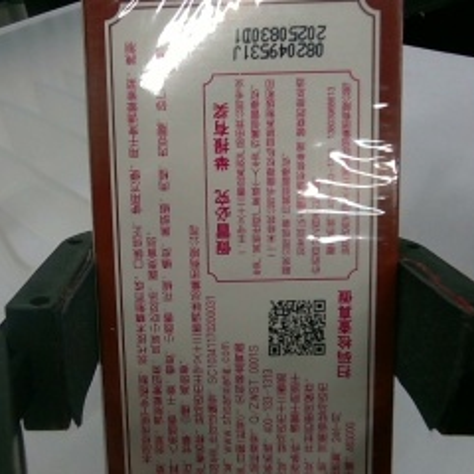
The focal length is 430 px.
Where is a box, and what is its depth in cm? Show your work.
Position in the image: (243, 89)
Edges: (95, 236), (395, 236)
Size in the image = 395 - 95 = 300 px
True size ~ 5.3 cm
Depth = focal length * true size / size in the image = 430 * 5.3 / 300 = 7.6 cm
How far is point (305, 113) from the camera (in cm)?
7.3
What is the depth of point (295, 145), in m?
0.073
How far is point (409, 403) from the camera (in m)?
0.176
